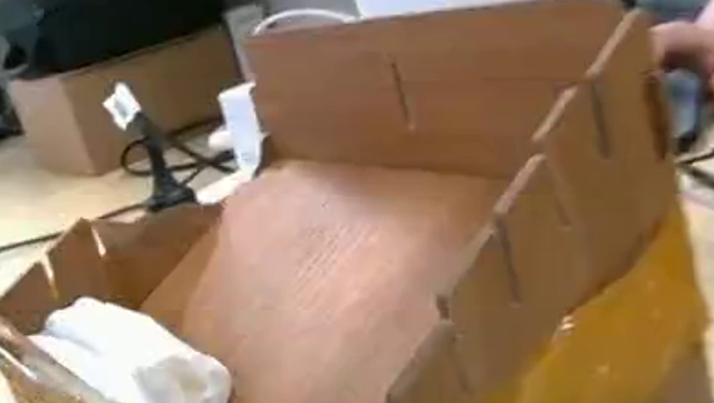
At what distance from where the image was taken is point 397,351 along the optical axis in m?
0.269

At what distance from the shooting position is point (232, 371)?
11.64 inches

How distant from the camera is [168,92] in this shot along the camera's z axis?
0.945 meters

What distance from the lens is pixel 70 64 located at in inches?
34.49

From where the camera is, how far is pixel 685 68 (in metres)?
0.553

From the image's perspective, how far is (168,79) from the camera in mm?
943

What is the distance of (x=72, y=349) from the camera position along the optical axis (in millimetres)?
300

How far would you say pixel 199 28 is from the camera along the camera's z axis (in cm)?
96.2

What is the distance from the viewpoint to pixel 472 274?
0.190m
